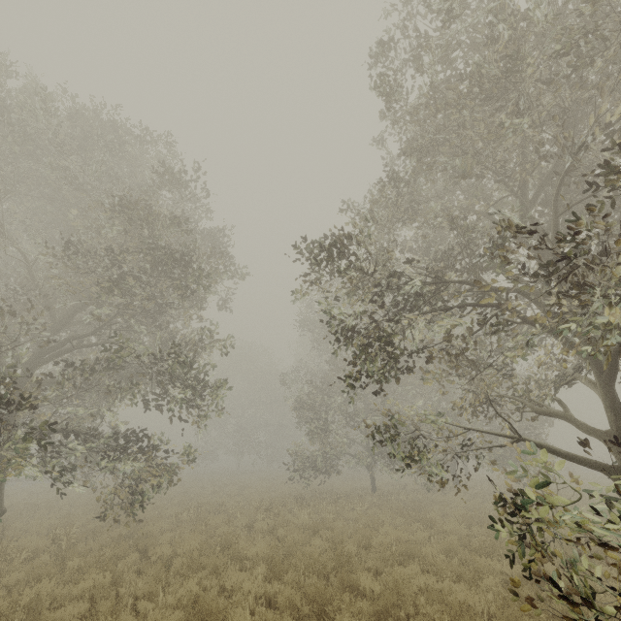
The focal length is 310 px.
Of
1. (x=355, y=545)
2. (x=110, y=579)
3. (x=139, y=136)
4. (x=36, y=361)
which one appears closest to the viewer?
(x=110, y=579)

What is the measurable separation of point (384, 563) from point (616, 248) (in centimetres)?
884

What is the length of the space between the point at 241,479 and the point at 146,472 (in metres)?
21.8

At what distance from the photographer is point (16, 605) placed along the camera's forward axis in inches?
211

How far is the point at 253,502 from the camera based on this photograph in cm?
1560

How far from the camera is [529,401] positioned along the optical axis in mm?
6309

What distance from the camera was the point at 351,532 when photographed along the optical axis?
35.3ft

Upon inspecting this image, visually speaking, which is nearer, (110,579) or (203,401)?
(110,579)

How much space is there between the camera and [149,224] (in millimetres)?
8828

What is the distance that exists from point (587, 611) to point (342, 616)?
12.2 ft

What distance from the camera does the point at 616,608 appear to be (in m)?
2.57

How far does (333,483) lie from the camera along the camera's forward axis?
23.7 m

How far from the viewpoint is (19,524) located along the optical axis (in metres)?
11.9

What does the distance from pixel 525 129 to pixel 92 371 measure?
38.9ft

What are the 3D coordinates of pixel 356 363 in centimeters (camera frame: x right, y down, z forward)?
(87, 100, 588)

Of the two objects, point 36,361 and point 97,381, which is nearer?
point 36,361

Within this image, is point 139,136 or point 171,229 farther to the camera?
point 139,136

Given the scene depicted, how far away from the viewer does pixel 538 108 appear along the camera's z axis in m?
5.05

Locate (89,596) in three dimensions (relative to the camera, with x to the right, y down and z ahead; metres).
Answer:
(-4.45, 5.76, 6.26)

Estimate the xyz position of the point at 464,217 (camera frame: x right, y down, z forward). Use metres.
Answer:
(3.45, -2.08, 6.97)

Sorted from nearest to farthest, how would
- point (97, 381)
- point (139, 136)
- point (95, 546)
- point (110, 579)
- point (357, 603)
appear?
point (357, 603) → point (110, 579) → point (95, 546) → point (139, 136) → point (97, 381)

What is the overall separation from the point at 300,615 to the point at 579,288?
23.2 feet

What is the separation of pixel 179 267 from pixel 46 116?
6.00 meters
